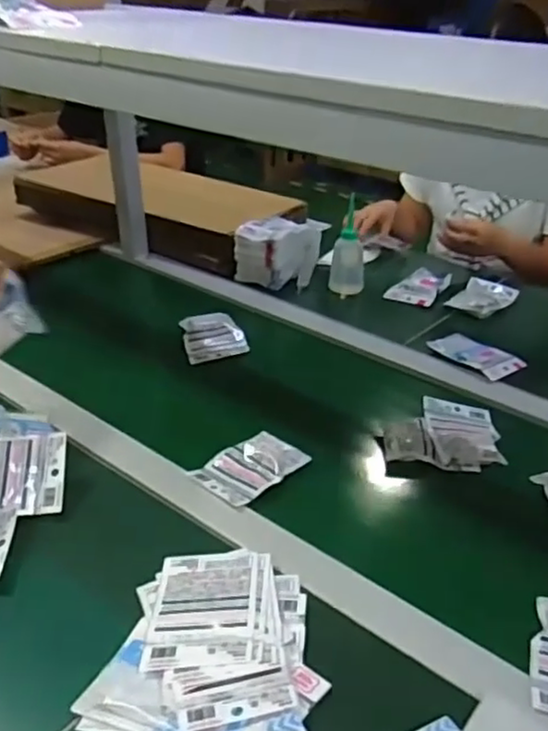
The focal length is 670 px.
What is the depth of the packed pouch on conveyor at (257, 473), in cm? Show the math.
Opposite edges: (189, 474), (311, 458)
Actual span ≈ 15.2 cm
Span in pixels = √((311 − 189)² + (474 − 458)²) = 123 px
Distance from the camera = focal length × actual span ÷ span in pixels = 670 × 15.2 ÷ 123 = 82.8 cm
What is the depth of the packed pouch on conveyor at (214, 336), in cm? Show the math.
Opposite edges: (183, 346), (243, 331)
Actual span ≈ 10.3 cm
Span in pixels = √((243 − 183)² + (346 − 331)²) = 62 px
Distance from the camera = focal length × actual span ÷ span in pixels = 670 × 10.3 ÷ 62 = 111.3 cm
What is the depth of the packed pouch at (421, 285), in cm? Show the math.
Opposite edges: (383, 296), (451, 274)
Actual span ≈ 14.1 cm
Span in pixels = √((451 − 383)² + (296 − 274)²) = 71 px
Distance from the camera = focal length × actual span ÷ span in pixels = 670 × 14.1 ÷ 71 = 133.1 cm
